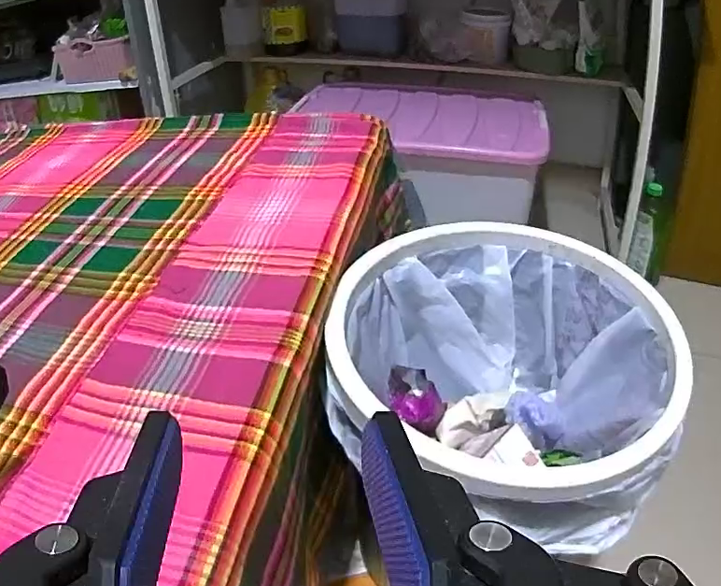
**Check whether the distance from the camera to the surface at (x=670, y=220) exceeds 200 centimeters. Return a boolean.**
false

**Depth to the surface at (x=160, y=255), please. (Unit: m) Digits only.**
0.380

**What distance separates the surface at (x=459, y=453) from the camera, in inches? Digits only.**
10.9

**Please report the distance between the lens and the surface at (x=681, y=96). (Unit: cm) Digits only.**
100.6

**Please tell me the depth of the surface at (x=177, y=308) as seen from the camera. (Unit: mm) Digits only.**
331

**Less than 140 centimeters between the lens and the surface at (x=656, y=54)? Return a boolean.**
true

